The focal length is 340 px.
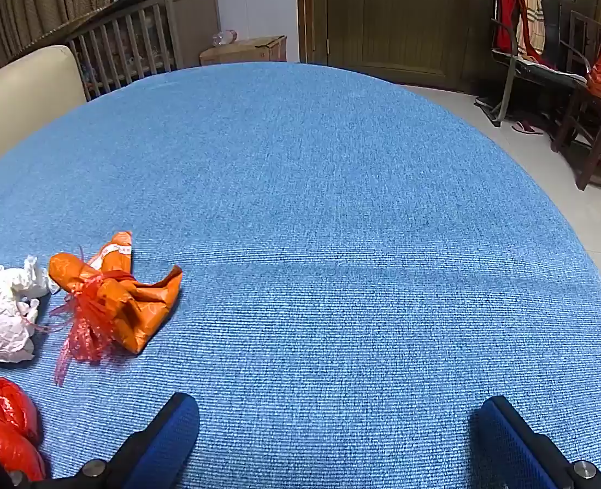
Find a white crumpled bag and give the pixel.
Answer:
[3, 317]

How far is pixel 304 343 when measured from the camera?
0.400ft

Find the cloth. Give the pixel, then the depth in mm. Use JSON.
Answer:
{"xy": [330, 214], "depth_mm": 174}

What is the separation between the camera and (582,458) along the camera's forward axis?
70 millimetres

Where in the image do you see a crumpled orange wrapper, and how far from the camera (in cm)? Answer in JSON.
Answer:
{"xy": [123, 295], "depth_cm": 12.1}

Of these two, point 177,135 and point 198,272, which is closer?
point 198,272

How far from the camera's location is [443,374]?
10.6cm

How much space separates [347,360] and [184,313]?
7.2 centimetres

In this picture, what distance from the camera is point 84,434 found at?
99 millimetres

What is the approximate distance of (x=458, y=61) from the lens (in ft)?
6.423

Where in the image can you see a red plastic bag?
[11,445]

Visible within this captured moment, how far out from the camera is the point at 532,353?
10.5cm

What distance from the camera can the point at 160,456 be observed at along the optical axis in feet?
0.236

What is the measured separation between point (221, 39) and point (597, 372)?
7.901 ft

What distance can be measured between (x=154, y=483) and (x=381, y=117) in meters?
0.281

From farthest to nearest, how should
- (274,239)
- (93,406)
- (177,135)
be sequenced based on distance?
(177,135), (274,239), (93,406)

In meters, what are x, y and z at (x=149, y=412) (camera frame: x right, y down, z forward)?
(-0.058, 0.060, 0.106)

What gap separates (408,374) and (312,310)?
45 millimetres

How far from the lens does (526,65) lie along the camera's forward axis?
1304 mm

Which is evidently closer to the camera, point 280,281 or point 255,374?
point 255,374

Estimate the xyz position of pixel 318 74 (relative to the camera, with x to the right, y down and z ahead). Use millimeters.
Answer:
(18, -212, 379)
